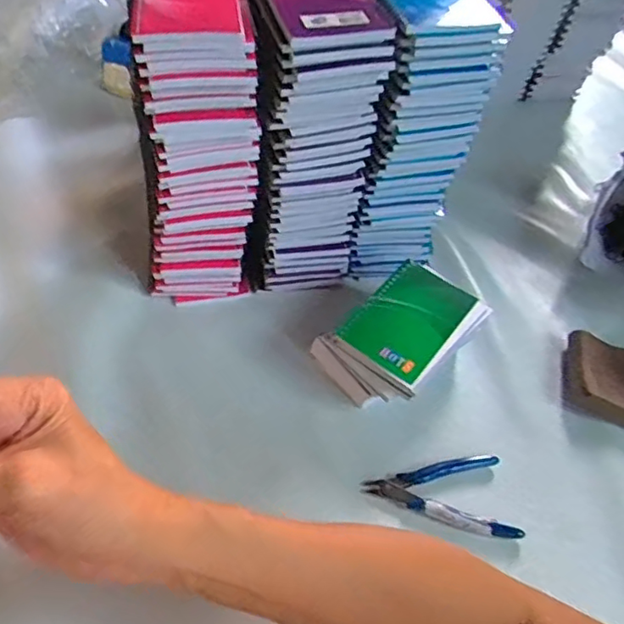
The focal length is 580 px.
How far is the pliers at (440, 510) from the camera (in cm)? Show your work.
Edge pixels: (362, 483), (525, 534)
Real size across the view ≈ 14.4 cm
Size in the image = √((525 − 362)² + (534 − 483)²) = 171 px
Distance = focal length × real size / size in the image = 580 × 14.4 / 171 = 48.8 cm
